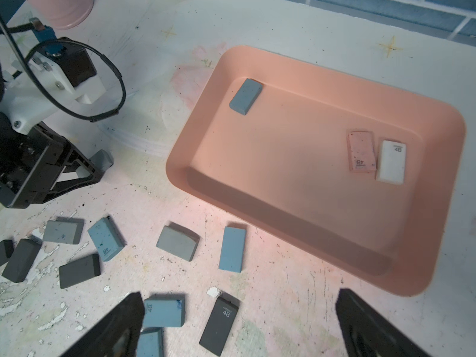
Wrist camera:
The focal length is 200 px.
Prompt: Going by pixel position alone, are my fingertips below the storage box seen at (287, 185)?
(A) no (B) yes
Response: B

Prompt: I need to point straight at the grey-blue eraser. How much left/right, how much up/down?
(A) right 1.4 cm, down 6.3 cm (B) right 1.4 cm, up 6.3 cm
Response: B

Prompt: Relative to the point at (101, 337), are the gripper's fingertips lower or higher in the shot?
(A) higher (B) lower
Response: A

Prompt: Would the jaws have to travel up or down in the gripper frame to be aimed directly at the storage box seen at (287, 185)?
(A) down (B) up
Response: A

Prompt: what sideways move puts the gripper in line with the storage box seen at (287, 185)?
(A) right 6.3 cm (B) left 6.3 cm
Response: A

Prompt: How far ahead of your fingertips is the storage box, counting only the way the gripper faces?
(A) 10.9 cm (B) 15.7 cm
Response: B

